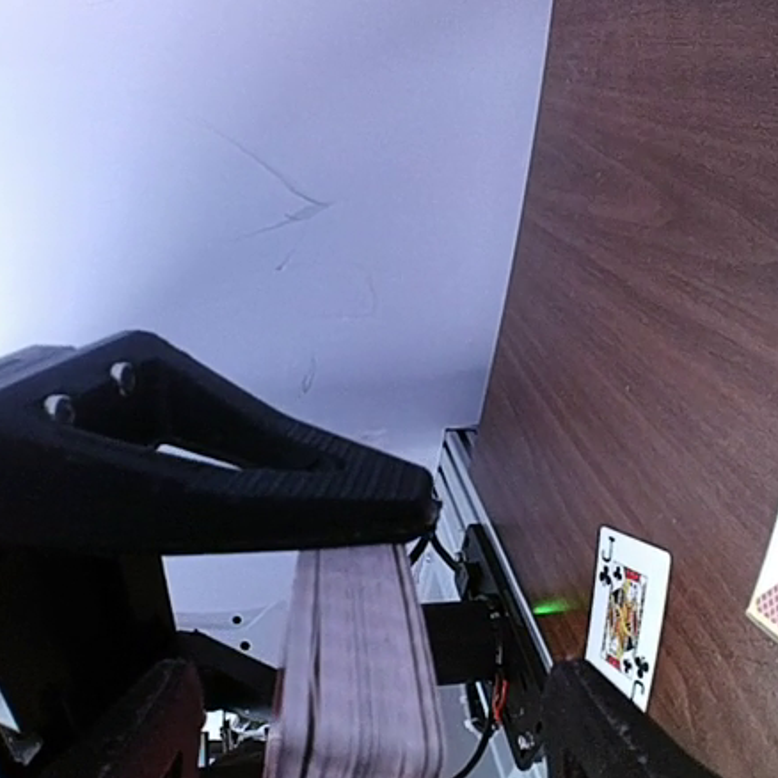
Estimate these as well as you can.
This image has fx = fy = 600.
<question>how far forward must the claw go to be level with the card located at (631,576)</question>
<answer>0.144 m from the fingertips.</answer>
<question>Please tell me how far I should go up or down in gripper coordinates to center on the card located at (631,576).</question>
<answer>It's 0.112 m down.</answer>
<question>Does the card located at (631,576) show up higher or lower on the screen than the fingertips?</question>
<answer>The card located at (631,576) is higher in the picture.</answer>
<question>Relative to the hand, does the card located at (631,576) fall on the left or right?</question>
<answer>From what I can see, right.</answer>
